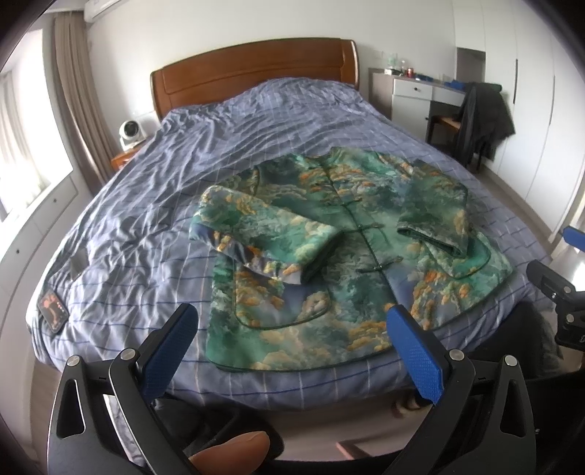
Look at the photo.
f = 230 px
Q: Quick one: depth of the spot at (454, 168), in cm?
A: 60.0
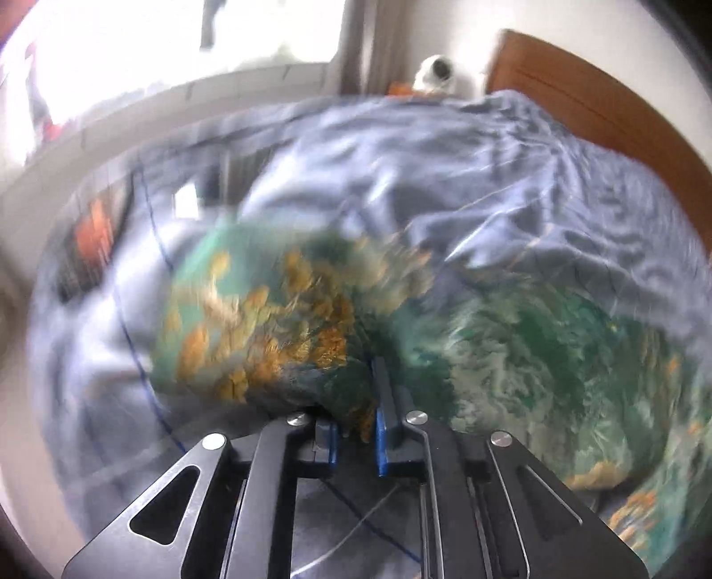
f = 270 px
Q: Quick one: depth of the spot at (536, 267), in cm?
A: 21.0
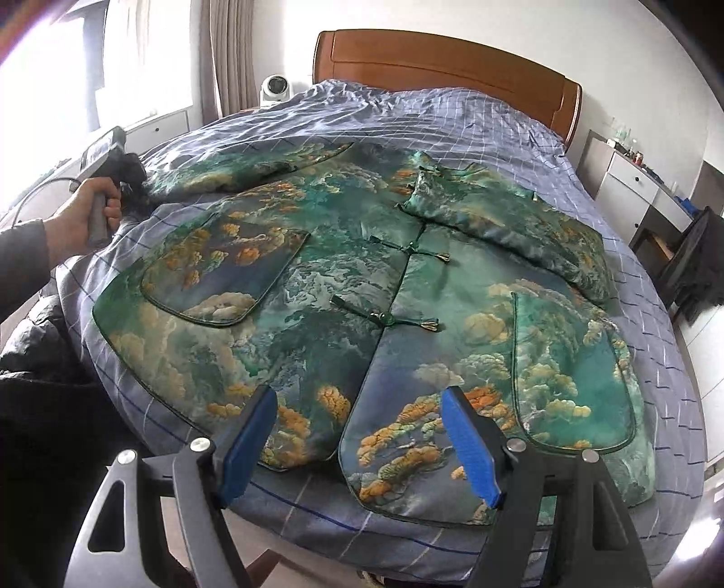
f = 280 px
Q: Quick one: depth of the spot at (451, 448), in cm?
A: 14.7
